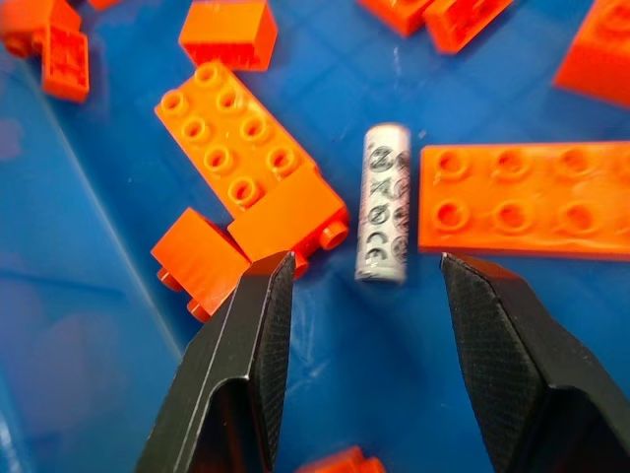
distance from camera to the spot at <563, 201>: 10.1 cm.
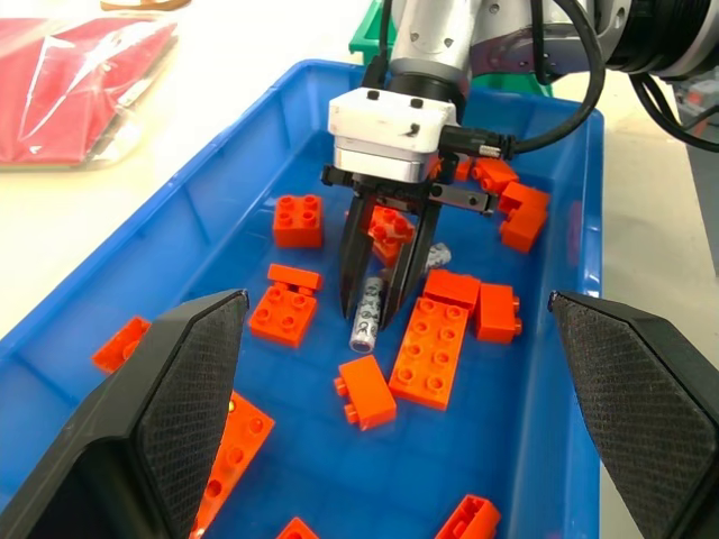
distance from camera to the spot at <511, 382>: 22.9 cm.
